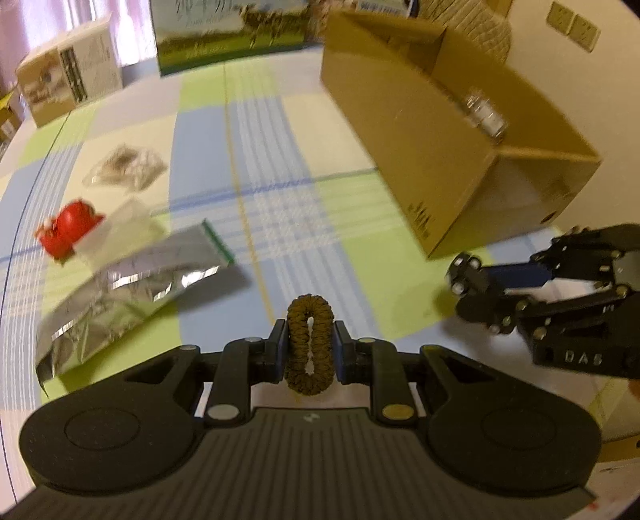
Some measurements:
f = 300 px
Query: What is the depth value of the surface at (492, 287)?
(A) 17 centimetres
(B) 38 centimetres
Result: A
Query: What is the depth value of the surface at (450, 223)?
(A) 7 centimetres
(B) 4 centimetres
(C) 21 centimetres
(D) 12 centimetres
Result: C
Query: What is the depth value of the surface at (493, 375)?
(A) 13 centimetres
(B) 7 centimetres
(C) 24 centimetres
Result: B
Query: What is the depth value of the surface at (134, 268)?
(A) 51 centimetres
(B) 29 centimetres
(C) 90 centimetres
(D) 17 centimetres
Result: D
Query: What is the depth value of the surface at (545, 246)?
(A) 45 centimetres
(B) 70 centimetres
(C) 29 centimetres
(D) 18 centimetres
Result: C
